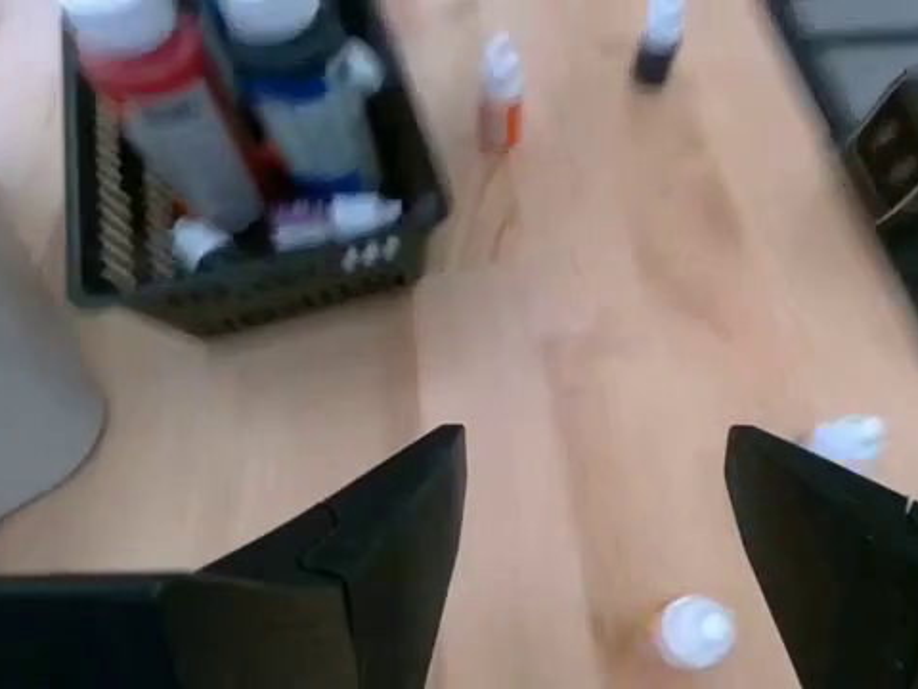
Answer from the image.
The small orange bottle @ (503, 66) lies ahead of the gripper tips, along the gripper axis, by 17.2cm.
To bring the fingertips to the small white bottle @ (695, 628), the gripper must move 2.8cm to the right, 6.5cm down and 2.7cm forward.
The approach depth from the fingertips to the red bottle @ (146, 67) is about 9.9cm.
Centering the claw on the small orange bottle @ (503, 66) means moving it 2.7cm to the left and 7.8cm up.
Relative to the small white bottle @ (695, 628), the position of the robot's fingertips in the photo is higher.
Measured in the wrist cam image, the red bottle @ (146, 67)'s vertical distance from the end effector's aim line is 7.2cm up.
